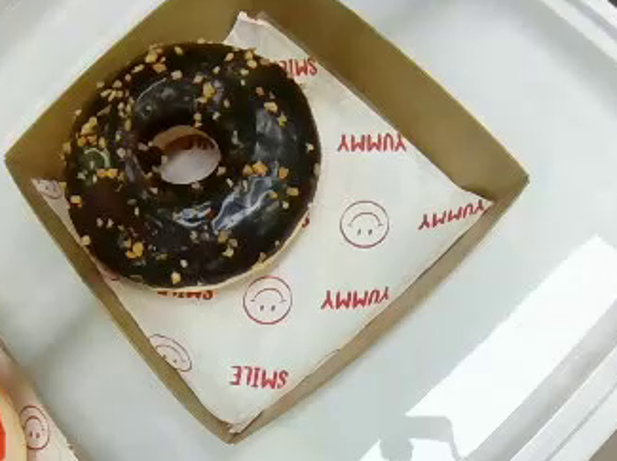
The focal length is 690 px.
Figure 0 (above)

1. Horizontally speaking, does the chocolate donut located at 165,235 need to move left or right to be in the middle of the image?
right
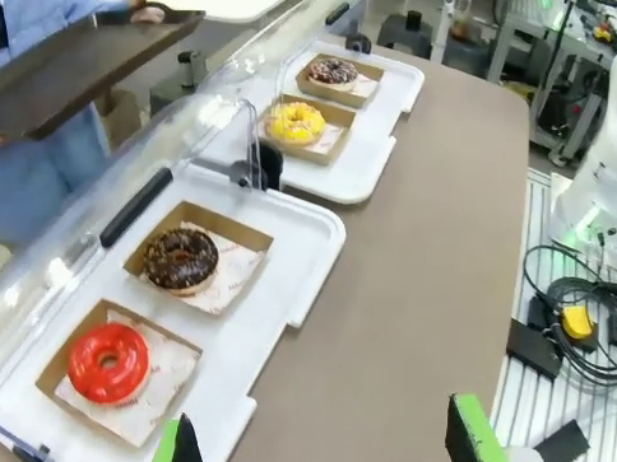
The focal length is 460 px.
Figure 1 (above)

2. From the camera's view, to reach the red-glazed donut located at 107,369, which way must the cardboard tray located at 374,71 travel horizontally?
left
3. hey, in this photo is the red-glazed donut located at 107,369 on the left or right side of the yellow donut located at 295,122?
left
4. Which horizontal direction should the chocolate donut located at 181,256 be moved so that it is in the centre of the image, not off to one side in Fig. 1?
right
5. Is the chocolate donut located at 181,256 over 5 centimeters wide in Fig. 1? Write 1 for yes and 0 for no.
1
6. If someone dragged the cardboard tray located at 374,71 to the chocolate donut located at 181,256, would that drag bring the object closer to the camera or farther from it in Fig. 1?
closer
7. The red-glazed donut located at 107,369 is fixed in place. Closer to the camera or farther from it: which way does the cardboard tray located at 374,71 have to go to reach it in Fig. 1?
closer
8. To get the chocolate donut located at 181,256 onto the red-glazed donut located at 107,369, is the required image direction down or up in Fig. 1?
down
